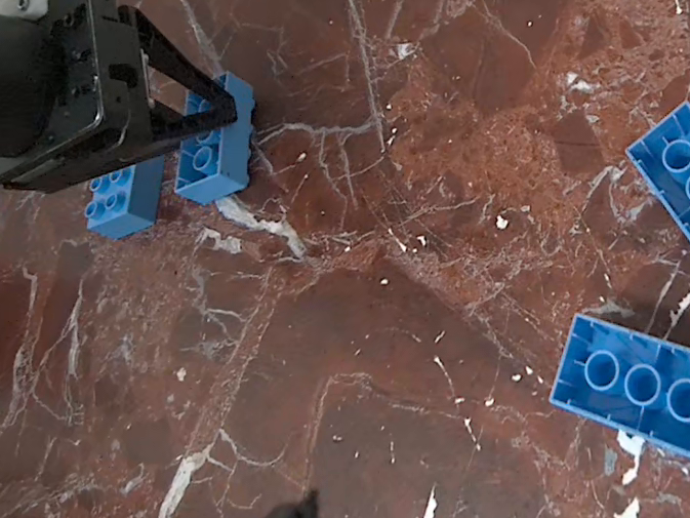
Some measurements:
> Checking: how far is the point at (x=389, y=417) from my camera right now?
It's 32.4 centimetres away.
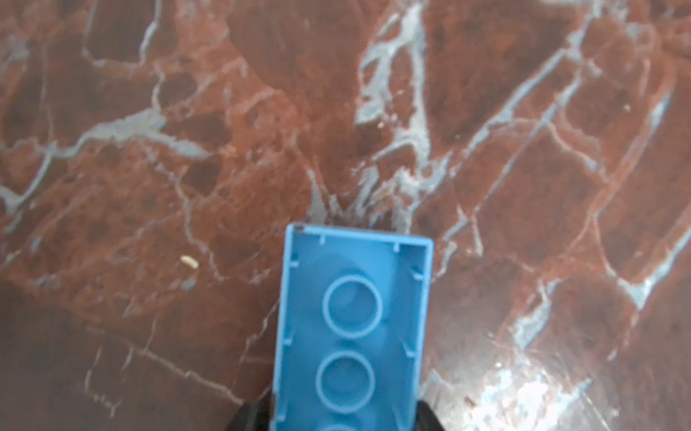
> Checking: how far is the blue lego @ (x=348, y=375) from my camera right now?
It's 8.9 centimetres away.
